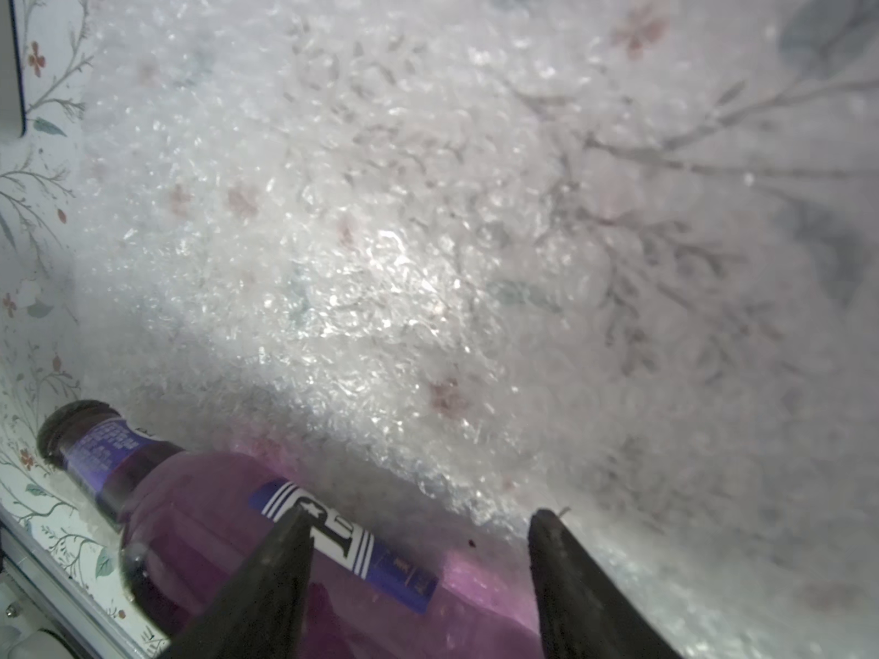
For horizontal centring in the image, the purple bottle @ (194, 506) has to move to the right.
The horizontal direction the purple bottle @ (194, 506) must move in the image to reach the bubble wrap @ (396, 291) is right.
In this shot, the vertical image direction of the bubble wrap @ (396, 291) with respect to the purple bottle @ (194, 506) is up.
